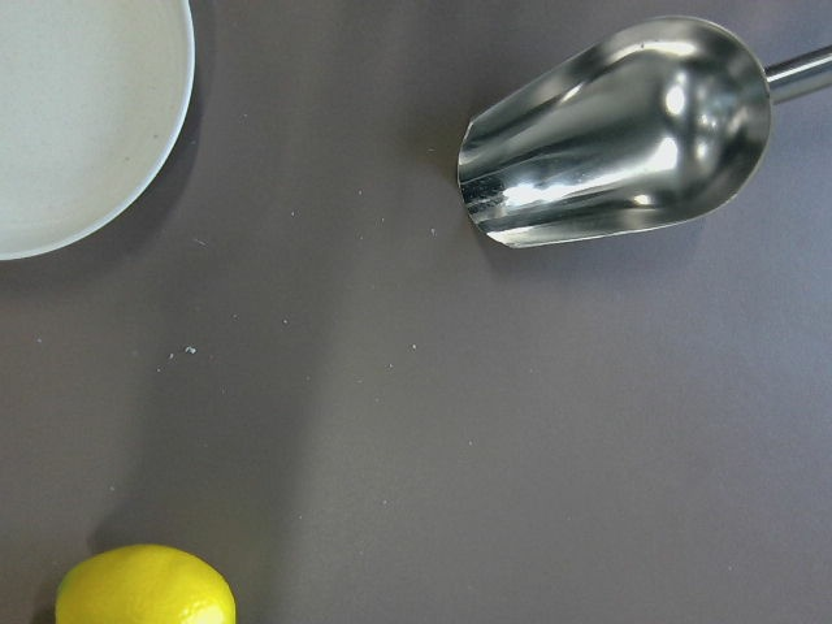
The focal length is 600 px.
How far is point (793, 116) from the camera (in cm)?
32.8
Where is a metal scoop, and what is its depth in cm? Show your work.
Position in the image: (611, 131)
Edge pixels: (613, 35), (684, 221)
Span in the image = sqrt((684 - 613)^2 + (221 - 35)^2) = 199 px
True span: about 9.6 cm
Distance = focal length * true span / span in the image = 600 * 9.6 / 199 = 28.9 cm
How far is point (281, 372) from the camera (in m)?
0.323
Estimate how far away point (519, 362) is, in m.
0.328
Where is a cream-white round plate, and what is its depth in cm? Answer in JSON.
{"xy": [79, 117], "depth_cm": 31.2}
